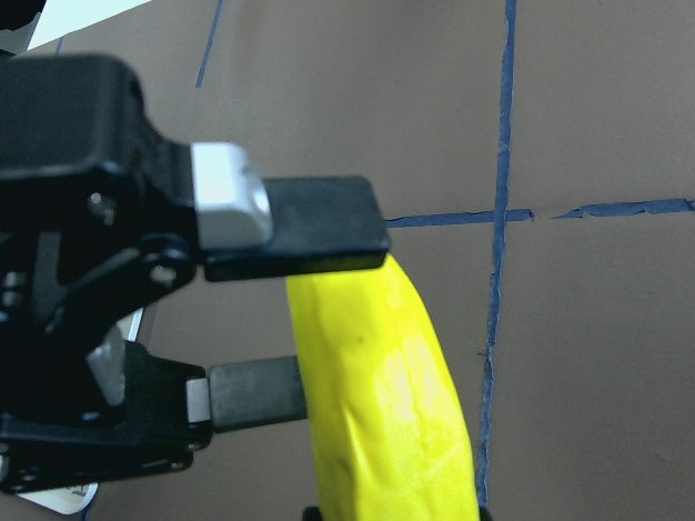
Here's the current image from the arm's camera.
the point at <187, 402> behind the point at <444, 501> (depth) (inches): 2.2
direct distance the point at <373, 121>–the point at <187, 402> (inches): 15.1
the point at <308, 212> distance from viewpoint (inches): 4.7
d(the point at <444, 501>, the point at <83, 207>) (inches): 4.0
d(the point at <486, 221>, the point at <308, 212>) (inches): 12.5
